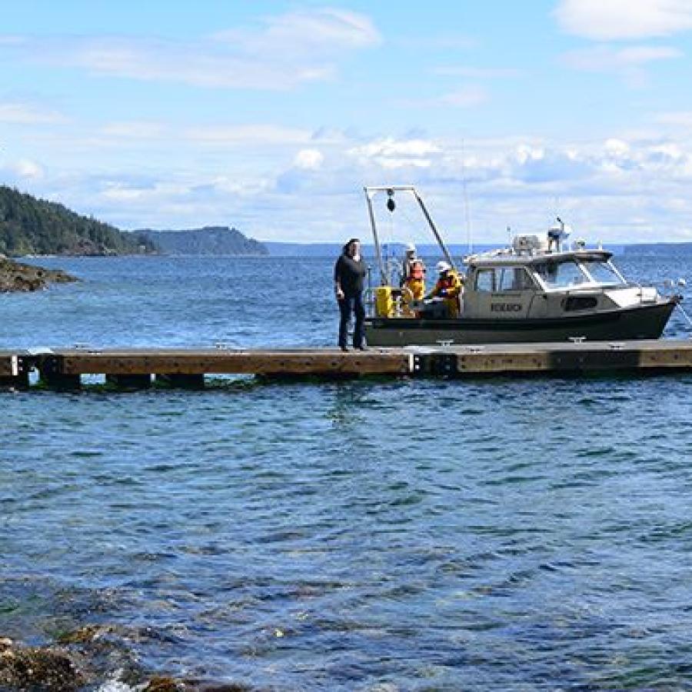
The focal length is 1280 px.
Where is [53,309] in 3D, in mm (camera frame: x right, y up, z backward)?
(-15294, 1909, -67125)

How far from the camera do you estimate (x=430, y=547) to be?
1167cm

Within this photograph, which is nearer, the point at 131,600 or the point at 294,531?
the point at 131,600

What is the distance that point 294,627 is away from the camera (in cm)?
948

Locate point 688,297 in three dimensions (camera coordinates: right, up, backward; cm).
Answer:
(1771, 248, -6638)

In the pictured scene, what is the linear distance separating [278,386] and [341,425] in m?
4.28

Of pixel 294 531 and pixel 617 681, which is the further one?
pixel 294 531

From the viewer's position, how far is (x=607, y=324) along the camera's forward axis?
26.0 m

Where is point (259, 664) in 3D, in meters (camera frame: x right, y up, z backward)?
(-0.59, -2.17, -8.73)

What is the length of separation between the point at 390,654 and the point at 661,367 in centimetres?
1560

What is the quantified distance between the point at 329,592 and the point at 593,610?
6.86 feet

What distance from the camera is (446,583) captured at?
10.5 meters

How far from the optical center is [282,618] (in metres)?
9.69

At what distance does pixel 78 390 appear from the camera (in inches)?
904

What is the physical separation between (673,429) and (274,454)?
5.81m

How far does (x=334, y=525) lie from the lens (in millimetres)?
12562

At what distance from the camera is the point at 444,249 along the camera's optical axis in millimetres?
29625

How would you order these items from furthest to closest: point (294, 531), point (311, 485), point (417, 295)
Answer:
point (417, 295) > point (311, 485) > point (294, 531)

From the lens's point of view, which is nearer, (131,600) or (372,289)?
(131,600)

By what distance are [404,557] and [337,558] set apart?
23.3 inches

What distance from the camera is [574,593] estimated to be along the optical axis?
10.2 metres

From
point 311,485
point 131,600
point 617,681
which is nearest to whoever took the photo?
point 617,681

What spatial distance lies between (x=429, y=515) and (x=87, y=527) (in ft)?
11.2
